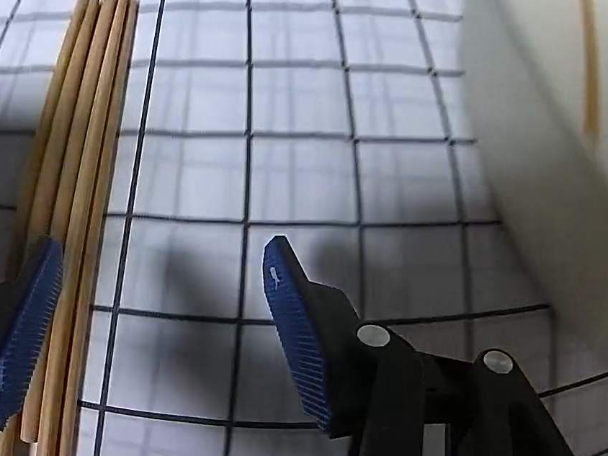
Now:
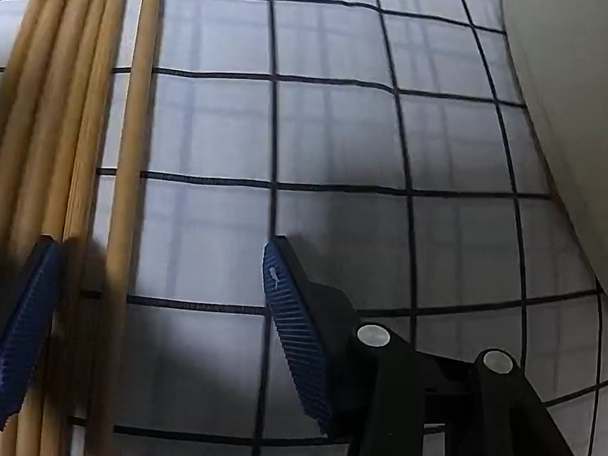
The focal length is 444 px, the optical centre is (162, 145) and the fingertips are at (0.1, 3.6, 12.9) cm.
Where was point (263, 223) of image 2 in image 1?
[237, 254]
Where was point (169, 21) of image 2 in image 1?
[165, 88]
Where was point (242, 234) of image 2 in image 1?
[221, 262]
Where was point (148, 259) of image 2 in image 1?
[146, 282]
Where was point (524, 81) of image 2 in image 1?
[474, 119]
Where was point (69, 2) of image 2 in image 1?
[84, 72]
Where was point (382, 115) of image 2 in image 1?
[340, 161]
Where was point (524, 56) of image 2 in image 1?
[473, 98]
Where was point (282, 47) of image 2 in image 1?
[257, 107]
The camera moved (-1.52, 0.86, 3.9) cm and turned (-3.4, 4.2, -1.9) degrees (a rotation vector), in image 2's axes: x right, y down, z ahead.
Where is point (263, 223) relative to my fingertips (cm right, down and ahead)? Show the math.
In image 1: (237, 254)
Lens distortion: small
Corrected for the turn = (237, 254) rotated by (3.4, -4.2, 1.9) degrees = (200, 227)
Parallax in x = 200 − 263 = -63 px
Pixels from centre = 200 − 162 = 38 px
Depth = (focal length × move right − pixels from centre × move ahead) / parallax = (444 × (-1.52) − 38 × 3.9) / (-63) = (-674.88 − 148.2) / (-63) = -823.08 / (-63) = 13.1 cm
Right of the camera ≈ 3.1 cm
Down from the camera ≈ 2.4 cm
Offset = (right, down, depth) − fingertips = (3.1, 2.4, 13.1) − (0.1, 3.6, 12.9) = (3.0, -1.2, 0.2) cm
Between the fingers? maybe
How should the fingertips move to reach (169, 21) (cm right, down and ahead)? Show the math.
In image 1: (165, 88)
Lens distortion: too large to triangulate
Estimated depth ≈ 16.5 cm
Right of the camera = (x − centre x) × depth / focal length = (169 − 162) × 16.5 / 444 = 0.3 cm
Down from the camera = (y − centre y) × depth / focal length = (21 − 145) × 16.5 / 444 = -4.6 cm
Offset = (right, down, depth) − fingertips = (0.3, -4.6, 16.5) − (0.1, 3.6, 12.9) = (0.2, -8.2, 3.6) cm
Between the fingers? no
